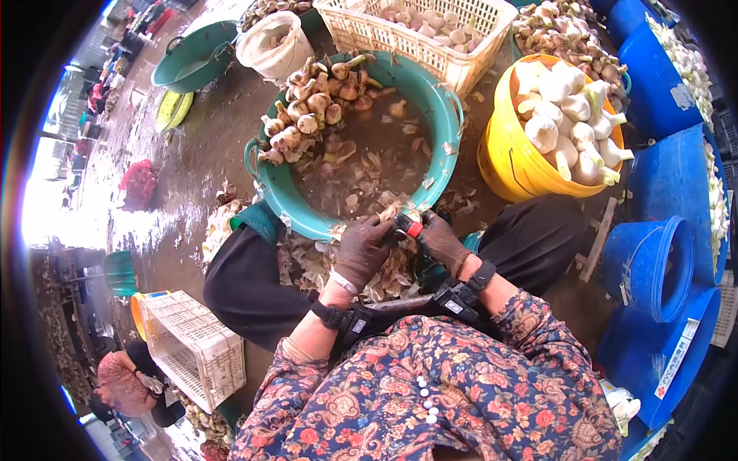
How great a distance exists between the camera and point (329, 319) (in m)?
0.337

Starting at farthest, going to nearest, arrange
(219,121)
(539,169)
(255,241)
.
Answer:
1. (219,121)
2. (255,241)
3. (539,169)

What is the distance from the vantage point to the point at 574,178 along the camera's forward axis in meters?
0.347

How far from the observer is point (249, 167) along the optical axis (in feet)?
1.785

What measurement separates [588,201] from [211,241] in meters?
1.306

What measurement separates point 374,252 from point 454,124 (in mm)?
378

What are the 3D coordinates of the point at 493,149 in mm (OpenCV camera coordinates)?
(242, -195, 486)

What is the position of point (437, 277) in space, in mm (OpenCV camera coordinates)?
(127, 114, 603)

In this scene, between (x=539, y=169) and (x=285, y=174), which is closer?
(x=539, y=169)

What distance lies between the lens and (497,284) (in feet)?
1.054

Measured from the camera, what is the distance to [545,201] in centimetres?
36.1

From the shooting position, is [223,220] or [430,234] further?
[223,220]

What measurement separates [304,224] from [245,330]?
0.301 metres

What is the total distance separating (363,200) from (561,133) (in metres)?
0.514

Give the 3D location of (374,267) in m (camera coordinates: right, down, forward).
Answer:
(-0.022, 0.052, 0.362)

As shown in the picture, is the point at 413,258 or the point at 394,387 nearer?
the point at 394,387

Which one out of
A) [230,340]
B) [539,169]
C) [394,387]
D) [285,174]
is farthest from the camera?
[230,340]

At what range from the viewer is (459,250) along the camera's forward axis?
340 millimetres

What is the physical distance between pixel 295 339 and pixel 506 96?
0.535 m

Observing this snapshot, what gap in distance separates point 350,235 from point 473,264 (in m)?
0.192

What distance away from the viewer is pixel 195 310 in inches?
31.85

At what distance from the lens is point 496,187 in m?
0.608

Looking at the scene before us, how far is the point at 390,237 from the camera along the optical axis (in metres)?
0.393
